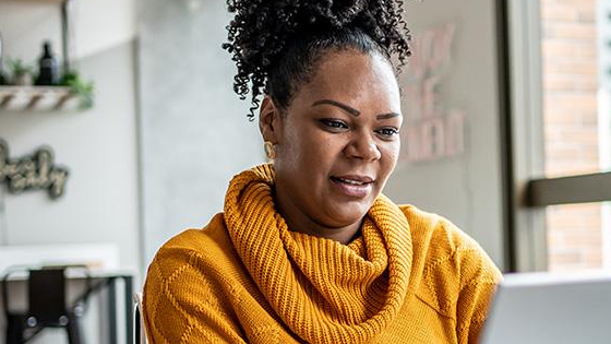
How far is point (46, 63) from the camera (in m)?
5.227
